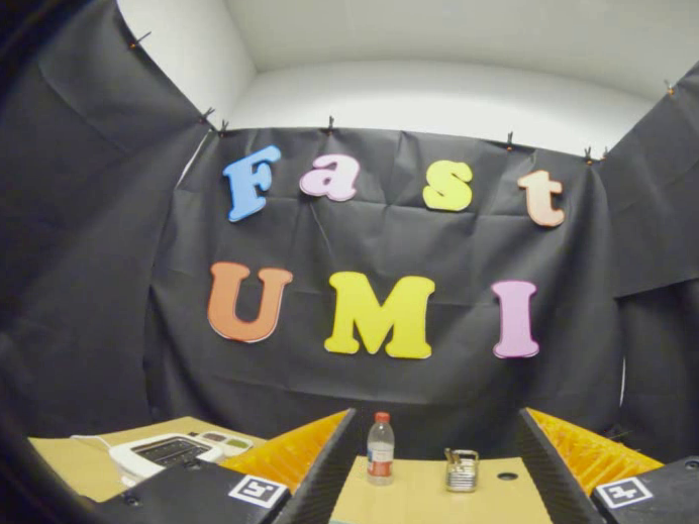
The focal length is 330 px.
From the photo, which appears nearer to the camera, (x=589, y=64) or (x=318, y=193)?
(x=318, y=193)

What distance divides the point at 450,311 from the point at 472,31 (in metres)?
2.228

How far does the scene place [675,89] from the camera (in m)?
0.503

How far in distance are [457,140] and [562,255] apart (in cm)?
73.0

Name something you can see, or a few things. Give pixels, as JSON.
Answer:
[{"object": "worktop", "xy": [443, 515]}]

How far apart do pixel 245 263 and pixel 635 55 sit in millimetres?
2965

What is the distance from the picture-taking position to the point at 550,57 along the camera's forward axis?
5.288 ft

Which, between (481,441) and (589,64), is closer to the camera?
(481,441)

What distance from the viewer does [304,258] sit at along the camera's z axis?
1.196 metres

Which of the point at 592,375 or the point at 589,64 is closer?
the point at 592,375

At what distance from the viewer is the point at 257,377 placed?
1056mm

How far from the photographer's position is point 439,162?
49.66 inches

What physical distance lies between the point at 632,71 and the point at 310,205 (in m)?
2.637

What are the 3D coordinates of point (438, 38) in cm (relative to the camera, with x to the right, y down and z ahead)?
(47.2, -190.2, 179.2)

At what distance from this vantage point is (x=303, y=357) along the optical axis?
42.19 inches

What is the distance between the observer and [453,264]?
3.677ft

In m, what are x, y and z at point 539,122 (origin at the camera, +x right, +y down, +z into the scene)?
(1.099, -1.026, 1.590)

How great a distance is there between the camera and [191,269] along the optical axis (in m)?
1.194
